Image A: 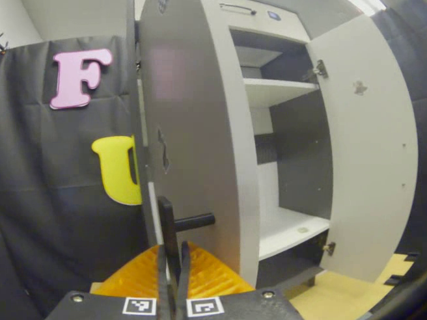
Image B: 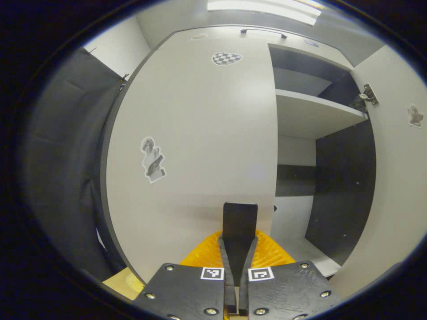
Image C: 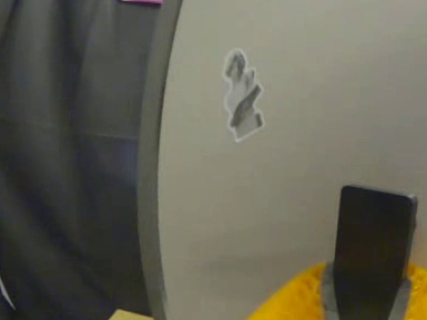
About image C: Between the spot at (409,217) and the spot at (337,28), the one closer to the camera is the spot at (409,217).
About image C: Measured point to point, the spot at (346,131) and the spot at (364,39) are 5.0 centimetres apart.
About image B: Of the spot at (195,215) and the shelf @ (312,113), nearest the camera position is the spot at (195,215).
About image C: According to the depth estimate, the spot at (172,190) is 26.2 centimetres from the camera.
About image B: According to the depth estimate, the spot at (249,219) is 11.5 centimetres from the camera.
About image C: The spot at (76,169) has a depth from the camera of 80.3 centimetres.
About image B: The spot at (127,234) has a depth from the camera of 16.9 centimetres.
